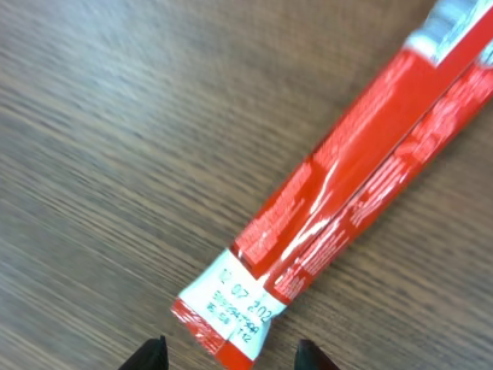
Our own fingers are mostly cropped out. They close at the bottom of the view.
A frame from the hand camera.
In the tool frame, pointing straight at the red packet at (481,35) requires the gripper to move up.
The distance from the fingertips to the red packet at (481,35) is 112 millimeters.
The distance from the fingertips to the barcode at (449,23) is 112 millimeters.
